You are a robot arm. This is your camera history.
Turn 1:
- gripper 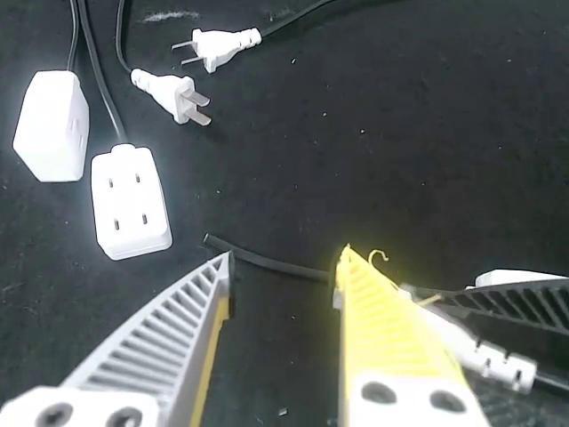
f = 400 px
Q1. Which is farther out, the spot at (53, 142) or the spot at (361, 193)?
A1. The spot at (361, 193)

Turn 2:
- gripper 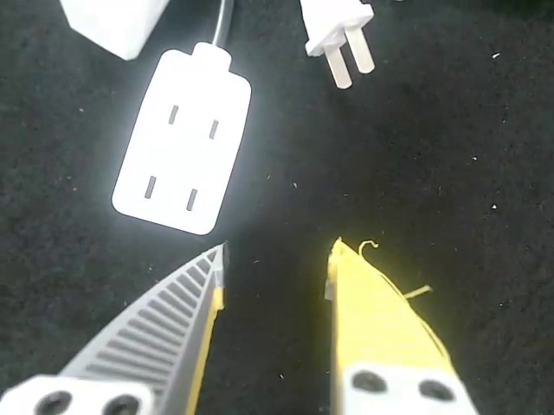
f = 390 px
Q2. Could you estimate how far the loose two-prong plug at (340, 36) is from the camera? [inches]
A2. Approximately 5.0 in

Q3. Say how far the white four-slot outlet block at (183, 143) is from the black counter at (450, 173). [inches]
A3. Approximately 4.3 in

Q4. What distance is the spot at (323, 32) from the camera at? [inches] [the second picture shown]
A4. Approximately 5.0 in

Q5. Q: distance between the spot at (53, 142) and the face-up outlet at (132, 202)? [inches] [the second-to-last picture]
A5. Approximately 1.7 in

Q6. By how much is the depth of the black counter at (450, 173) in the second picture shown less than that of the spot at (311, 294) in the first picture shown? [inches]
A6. 1.3 in

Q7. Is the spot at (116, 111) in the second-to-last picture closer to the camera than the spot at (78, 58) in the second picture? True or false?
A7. False

